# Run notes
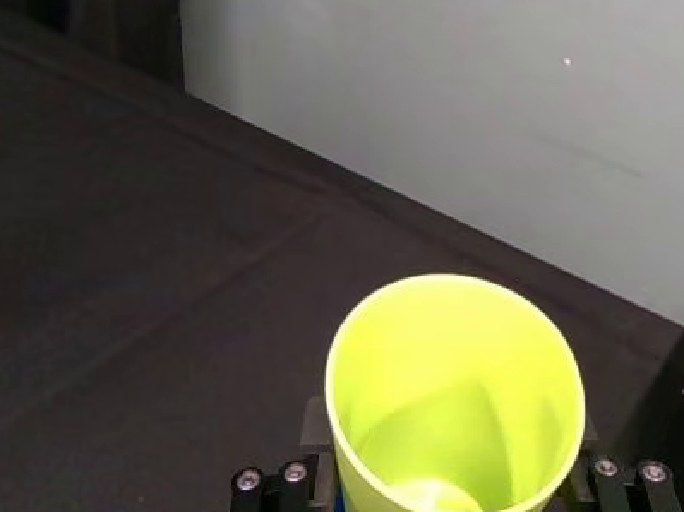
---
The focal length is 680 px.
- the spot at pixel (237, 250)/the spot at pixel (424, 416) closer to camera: spot at pixel (424, 416)
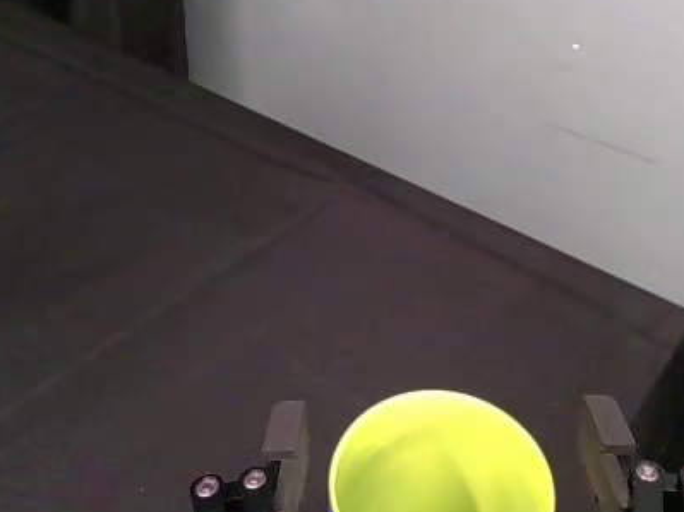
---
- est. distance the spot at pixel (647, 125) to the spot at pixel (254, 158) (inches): 14.7
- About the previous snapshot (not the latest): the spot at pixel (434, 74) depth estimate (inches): 30.0
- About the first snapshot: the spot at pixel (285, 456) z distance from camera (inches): 13.1
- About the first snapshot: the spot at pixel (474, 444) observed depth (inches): 7.6
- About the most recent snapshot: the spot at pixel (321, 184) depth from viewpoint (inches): 19.6
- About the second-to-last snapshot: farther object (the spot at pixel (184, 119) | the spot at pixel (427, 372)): spot at pixel (184, 119)
